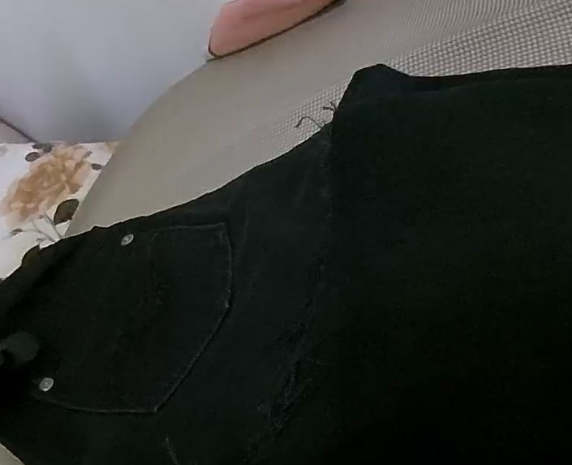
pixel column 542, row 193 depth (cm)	14.8
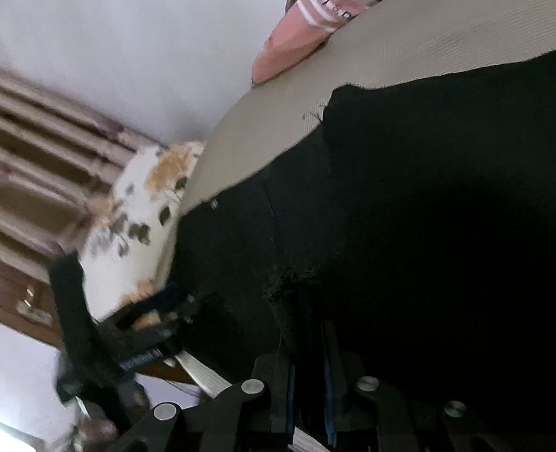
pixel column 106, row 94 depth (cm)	91.0
